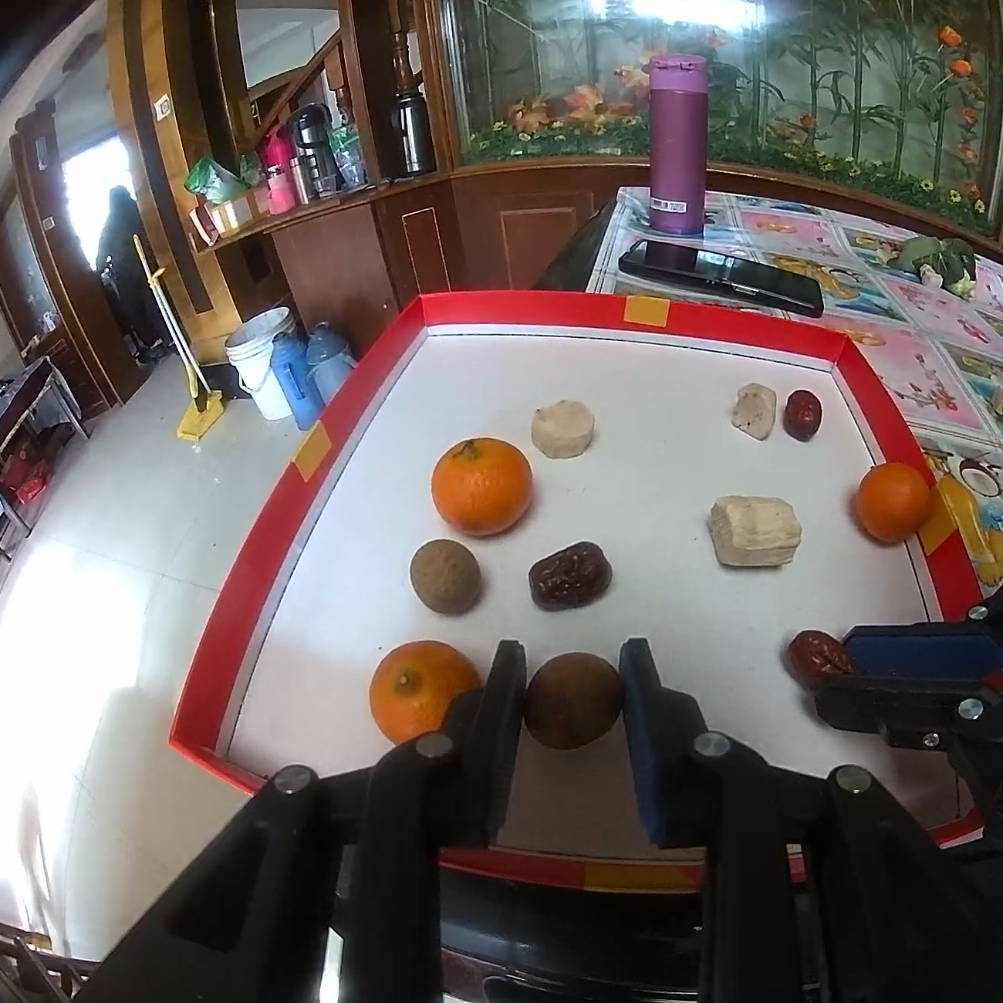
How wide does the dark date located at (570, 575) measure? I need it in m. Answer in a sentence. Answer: The physical width of the dark date located at (570, 575) comes out to 0.026 m.
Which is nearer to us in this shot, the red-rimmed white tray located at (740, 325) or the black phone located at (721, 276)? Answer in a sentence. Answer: From the camera's viewpoint, the closer of the red-rimmed white tray located at (740, 325) and the black phone located at (721, 276) is the red-rimmed white tray.
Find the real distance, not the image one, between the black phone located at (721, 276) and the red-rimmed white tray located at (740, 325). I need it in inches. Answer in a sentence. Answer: The segment joining the black phone located at (721, 276) and the red-rimmed white tray located at (740, 325) has a length of 4.8 in.
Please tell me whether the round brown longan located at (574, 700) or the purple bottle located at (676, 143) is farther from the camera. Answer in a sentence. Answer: Comparing the purple bottle located at (676, 143) and the round brown longan located at (574, 700), the more distant object is the purple bottle.
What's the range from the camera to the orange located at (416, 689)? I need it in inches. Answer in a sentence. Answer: From the lens, the orange located at (416, 689) is about 4.3 in away.
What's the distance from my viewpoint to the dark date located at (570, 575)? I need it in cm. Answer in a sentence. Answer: In camera coordinates, the dark date located at (570, 575) has a depth of 14.5 cm.
